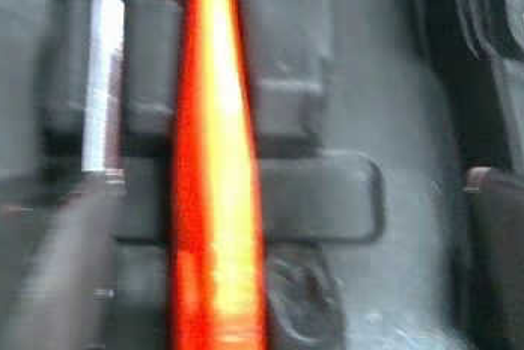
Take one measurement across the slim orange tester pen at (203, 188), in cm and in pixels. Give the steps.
Physical size ≈ 1.7 cm
Opposite edges: (173, 189), (260, 187)
Size in the image = sqrt((260 - 173)^2 + (189 - 187)^2) = 87 px
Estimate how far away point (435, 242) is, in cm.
12.7
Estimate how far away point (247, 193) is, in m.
0.110
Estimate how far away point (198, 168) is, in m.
0.110
